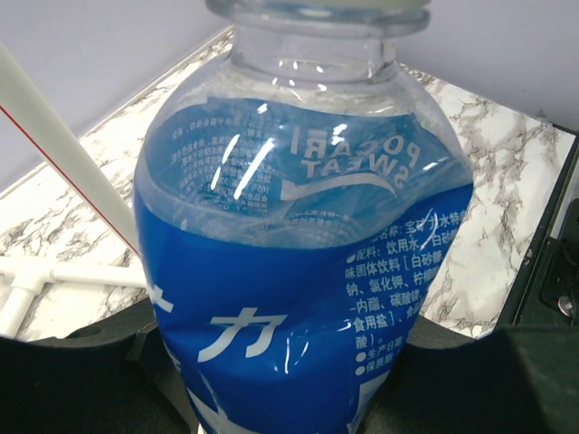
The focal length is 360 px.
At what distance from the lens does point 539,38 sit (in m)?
0.602

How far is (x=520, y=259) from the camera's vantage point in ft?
1.662

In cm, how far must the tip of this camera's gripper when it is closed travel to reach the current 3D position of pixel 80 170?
19.0

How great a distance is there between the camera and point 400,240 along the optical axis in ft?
0.208

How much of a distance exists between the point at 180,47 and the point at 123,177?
0.329 meters

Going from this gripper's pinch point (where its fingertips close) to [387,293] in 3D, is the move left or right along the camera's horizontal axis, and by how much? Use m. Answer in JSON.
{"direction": "right", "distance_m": 0.023}

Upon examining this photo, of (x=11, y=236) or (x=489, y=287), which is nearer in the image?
(x=489, y=287)

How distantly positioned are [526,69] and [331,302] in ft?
2.567

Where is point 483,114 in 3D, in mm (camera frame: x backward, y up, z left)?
(-656, 200, -357)

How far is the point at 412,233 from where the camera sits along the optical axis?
0.208 feet

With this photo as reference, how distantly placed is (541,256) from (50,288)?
69.4 cm

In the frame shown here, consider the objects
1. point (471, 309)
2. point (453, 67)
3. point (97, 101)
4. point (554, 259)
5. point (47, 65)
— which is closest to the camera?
point (471, 309)

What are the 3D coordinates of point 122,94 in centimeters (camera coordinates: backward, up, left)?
(-66.8, 24.1, 32.3)

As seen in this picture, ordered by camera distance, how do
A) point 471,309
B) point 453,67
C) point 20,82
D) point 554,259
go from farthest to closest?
point 453,67
point 554,259
point 471,309
point 20,82

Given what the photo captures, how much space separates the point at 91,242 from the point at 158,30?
1.390ft

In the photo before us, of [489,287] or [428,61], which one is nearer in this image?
[489,287]

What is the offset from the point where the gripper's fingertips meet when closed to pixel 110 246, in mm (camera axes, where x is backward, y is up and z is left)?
(-367, -18, 259)

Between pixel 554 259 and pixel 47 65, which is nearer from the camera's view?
pixel 554 259

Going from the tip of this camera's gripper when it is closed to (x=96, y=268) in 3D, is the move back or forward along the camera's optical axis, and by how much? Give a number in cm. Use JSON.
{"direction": "forward", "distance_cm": 32.2}

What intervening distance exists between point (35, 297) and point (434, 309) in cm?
53.7

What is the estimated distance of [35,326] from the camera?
1.496ft

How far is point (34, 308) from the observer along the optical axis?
0.468 meters

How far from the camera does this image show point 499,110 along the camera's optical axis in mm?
661

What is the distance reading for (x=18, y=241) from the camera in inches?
20.46

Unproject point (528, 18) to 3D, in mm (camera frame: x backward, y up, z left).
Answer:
(-590, 342, -398)

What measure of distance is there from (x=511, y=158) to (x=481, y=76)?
20.8cm

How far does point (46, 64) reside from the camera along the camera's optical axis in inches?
20.96
